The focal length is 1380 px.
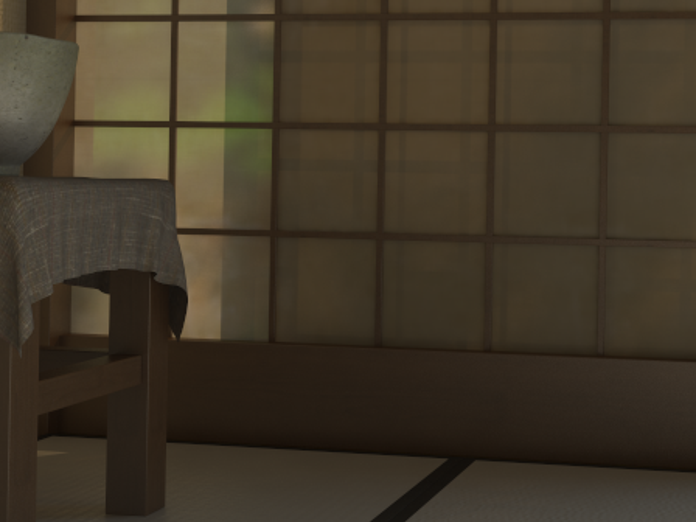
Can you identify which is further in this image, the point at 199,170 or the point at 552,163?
the point at 199,170

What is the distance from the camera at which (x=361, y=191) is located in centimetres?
317

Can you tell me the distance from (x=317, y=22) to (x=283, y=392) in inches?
33.4

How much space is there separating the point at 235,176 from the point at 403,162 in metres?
0.41

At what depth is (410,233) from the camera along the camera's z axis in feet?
10.3

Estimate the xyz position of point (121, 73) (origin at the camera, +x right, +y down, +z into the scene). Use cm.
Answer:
(-53, -45, 333)

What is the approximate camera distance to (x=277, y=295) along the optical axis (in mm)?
3241

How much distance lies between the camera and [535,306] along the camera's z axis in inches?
120

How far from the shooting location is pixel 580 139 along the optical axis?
3004 mm

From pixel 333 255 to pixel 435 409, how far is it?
426 mm

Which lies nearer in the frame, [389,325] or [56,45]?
[56,45]

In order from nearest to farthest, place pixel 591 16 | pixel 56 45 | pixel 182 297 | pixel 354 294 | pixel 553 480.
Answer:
pixel 56 45
pixel 182 297
pixel 553 480
pixel 591 16
pixel 354 294

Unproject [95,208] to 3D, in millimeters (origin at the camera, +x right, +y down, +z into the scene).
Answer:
(-398, -85, 2261)

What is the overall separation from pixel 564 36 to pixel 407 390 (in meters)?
0.86

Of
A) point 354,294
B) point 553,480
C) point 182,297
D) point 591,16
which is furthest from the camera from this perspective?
point 354,294

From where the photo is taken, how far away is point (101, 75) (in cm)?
335

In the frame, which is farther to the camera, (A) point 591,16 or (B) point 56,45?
(A) point 591,16

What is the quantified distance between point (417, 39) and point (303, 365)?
2.57 feet

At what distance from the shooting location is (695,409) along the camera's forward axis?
9.54 feet

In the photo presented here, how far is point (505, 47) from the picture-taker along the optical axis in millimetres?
3045

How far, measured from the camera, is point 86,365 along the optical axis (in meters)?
2.35

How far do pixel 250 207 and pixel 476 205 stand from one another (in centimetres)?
54

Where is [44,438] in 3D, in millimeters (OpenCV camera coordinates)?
(-677, 398, 3251)
